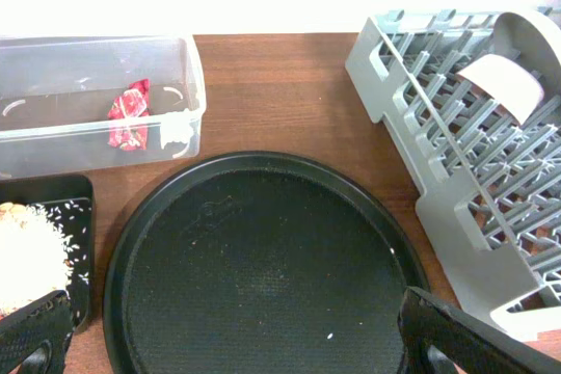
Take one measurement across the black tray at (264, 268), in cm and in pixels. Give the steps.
Physical size ≈ 35.8 cm
Opposite edges: (110, 262), (418, 262)
Size in pixels = 418 - 110 = 308 px
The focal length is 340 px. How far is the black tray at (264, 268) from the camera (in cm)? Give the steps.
Depth = focal length · physical size / size in pixels = 340 · 35.8 / 308 = 39.5 cm
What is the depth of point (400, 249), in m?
0.415
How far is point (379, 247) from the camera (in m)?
0.424
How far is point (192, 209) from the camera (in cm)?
43.5
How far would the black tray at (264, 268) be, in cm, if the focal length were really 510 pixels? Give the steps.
Depth = focal length · physical size / size in pixels = 510 · 35.8 / 308 = 59.3 cm
